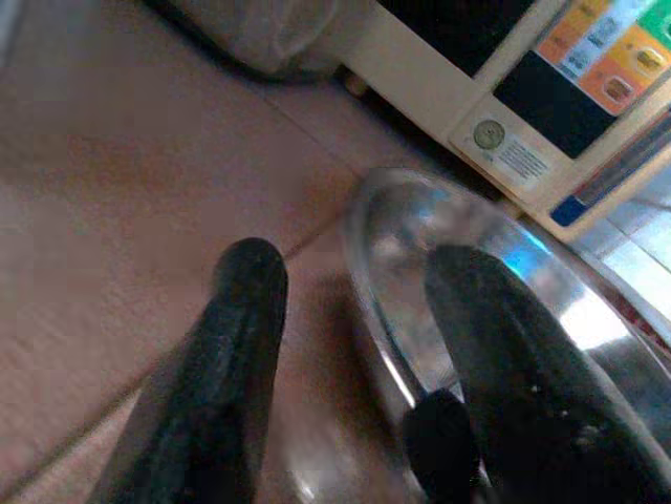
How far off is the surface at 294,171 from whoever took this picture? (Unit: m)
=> 0.195 meters.
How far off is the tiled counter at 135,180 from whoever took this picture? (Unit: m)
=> 0.133 meters.
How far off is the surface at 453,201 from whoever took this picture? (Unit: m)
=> 0.200 meters.
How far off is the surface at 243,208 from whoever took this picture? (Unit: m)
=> 0.155 meters.
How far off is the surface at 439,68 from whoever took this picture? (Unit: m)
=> 0.272 meters.
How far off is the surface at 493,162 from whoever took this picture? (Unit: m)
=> 0.287 meters.
